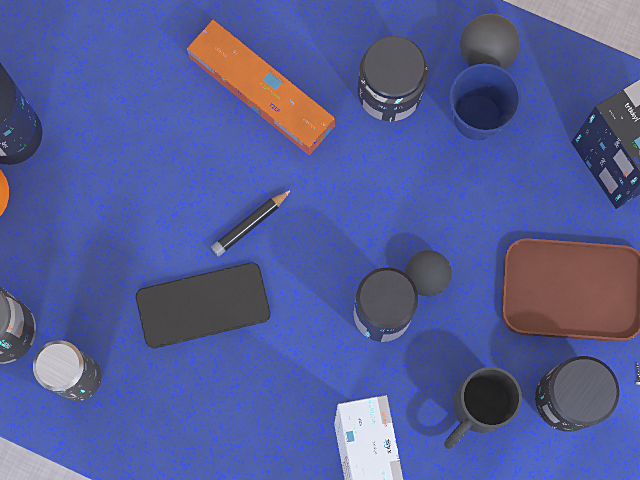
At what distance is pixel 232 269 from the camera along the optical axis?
5.359ft

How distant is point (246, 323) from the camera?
1621 mm

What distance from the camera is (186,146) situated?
1670mm

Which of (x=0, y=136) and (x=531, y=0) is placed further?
(x=531, y=0)

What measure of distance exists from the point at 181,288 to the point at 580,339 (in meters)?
0.459

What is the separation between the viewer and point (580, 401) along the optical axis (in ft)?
4.933

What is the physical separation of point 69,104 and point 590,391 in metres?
0.685

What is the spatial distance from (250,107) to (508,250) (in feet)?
1.131

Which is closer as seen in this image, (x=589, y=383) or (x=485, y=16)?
(x=589, y=383)

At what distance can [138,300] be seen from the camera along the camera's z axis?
1626mm

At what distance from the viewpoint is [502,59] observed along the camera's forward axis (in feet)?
5.358

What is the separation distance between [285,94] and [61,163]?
10.81 inches

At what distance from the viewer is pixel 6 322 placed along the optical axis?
58.65 inches

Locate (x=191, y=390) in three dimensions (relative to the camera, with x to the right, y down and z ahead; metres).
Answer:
(-0.146, 0.170, 1.615)

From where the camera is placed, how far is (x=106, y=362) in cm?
162.1

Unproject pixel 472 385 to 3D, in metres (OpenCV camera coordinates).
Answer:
(0.172, 0.165, 1.613)

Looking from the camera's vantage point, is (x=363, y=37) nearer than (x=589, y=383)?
No

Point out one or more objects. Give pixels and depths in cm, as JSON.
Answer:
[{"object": "can", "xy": [577, 394], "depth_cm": 150.5}, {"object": "phone", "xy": [202, 305], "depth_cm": 162.5}]
